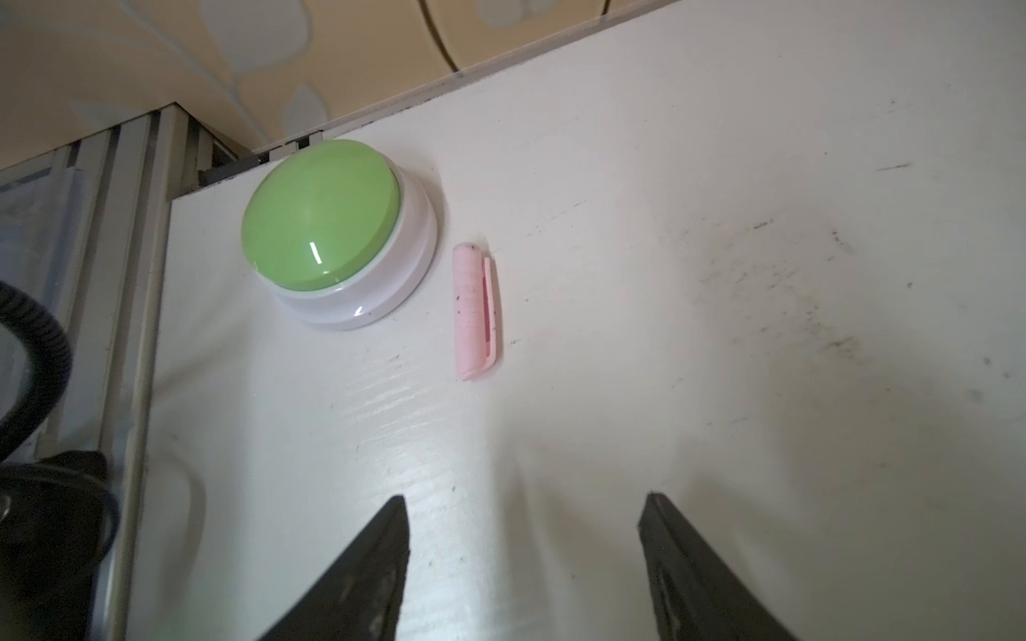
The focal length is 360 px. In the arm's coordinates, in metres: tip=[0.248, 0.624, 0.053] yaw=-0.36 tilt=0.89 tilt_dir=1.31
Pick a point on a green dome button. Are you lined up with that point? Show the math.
Green dome button: pixel (319, 216)
Where the gripper would land if lowered vertically: (535, 505)
Offset right in the image ~ -0.089 m
Offset up in the image ~ 0.105 m
Image right, in the arm's axes = (cos(yaw), sin(yaw)) = (cos(-0.36), sin(-0.36)) = (0.936, -0.352)
Image up, in the arm's axes = (-sin(yaw), cos(yaw)) = (0.352, 0.936)
Move = offset right * image right + offset up * image up = -0.089 * (0.936, -0.352) + 0.105 * (0.352, 0.936) = (-0.046, 0.130) m
Target = tip + move = (0.248, 0.624) + (-0.046, 0.130) = (0.202, 0.754) m
Length of the move = sqrt((-0.046)**2 + 0.130**2) = 0.138 m
Lined up (within 0.02 m)? 0.138 >= 0.02, so no
